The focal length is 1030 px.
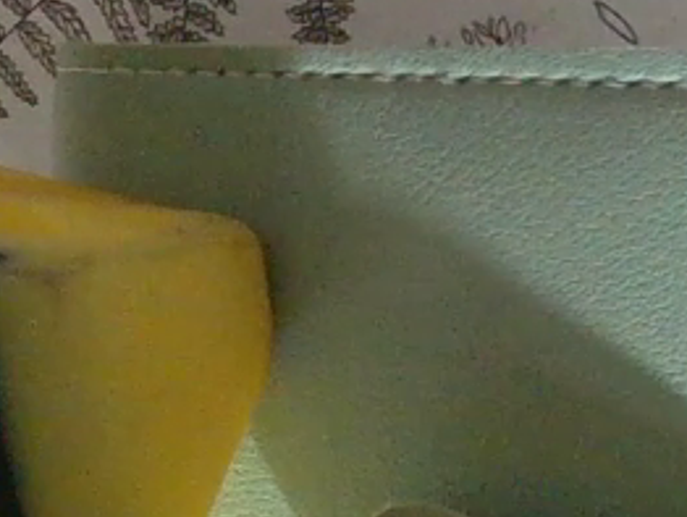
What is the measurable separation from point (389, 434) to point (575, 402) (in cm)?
1.9

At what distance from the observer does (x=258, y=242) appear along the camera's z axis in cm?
10.0

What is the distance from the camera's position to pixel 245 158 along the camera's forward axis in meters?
0.101

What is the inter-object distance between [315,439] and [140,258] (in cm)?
3.6

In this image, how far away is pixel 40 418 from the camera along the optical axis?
0.217 ft

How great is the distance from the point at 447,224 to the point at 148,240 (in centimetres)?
2.8

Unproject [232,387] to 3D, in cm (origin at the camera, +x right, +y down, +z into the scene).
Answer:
(-1.0, 1.1, 9.2)

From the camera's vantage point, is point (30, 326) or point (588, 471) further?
point (588, 471)

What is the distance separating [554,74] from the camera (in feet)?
0.291

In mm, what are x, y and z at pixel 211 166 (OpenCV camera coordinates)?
(-13, -9, 103)

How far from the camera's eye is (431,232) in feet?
0.310

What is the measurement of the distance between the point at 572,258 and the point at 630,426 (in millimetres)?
15

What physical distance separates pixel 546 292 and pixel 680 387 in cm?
1.4

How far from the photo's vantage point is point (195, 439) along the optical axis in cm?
8.4

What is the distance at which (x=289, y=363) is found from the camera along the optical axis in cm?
10.3

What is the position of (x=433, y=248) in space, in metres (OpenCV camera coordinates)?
(0.008, -0.001, 0.095)

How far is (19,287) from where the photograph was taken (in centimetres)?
6.3

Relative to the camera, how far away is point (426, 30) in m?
0.108

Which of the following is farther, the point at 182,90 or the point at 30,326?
the point at 182,90

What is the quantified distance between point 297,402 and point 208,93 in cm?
3.2
